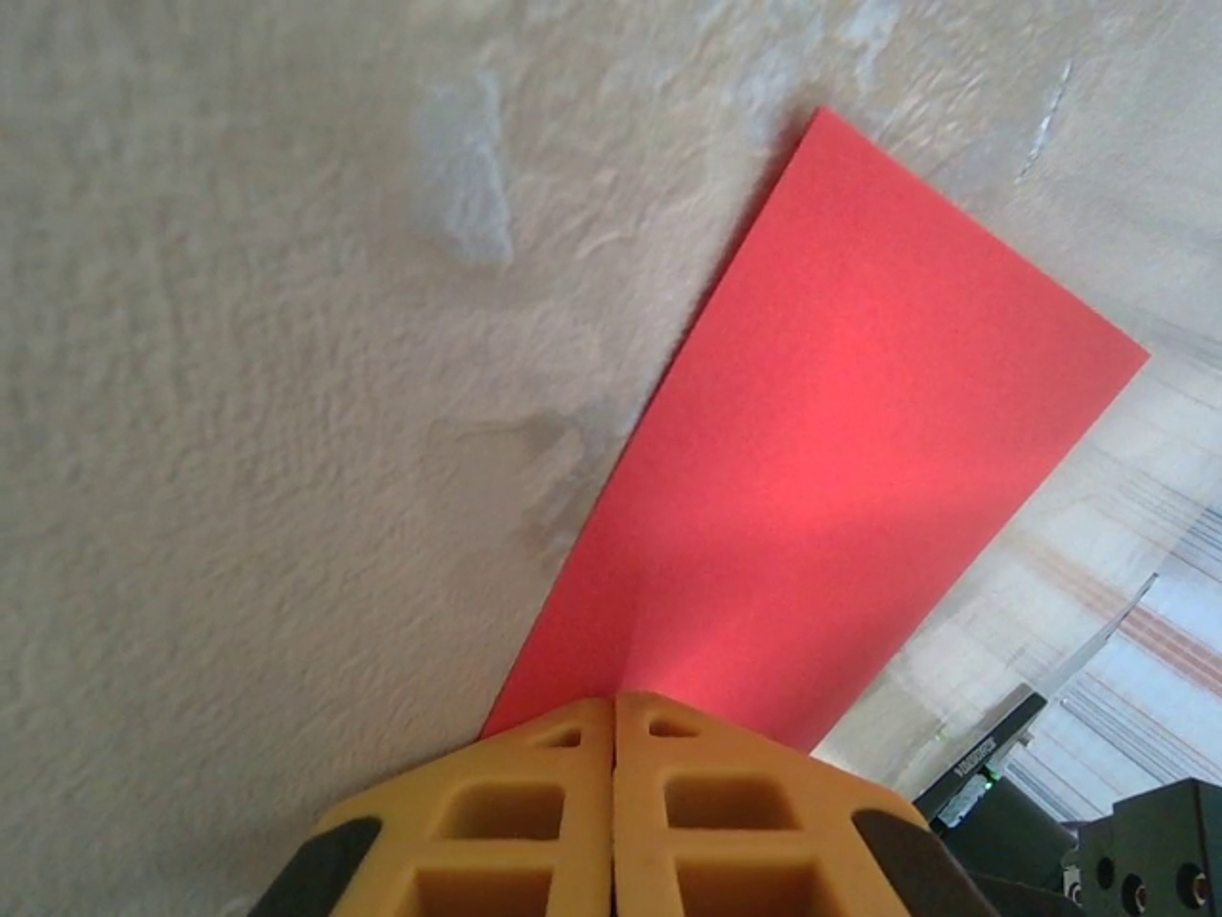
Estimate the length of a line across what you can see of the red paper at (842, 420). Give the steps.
True size ~ 6.5 cm
Edge pixels: (639, 688), (985, 232)
Apparent size = sqrt((985 - 639)**2 + (688 - 232)**2) = 572 px
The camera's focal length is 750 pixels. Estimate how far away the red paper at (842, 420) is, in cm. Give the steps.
Distance = focal length * true size / apparent size = 750 * 6.5 / 572 = 8.5 cm
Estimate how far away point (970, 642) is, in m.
0.236
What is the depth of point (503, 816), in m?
0.073
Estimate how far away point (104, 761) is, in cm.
5.0
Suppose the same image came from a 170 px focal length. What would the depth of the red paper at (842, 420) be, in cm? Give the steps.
Distance = focal length * true size / apparent size = 170 * 6.5 / 572 = 1.9 cm
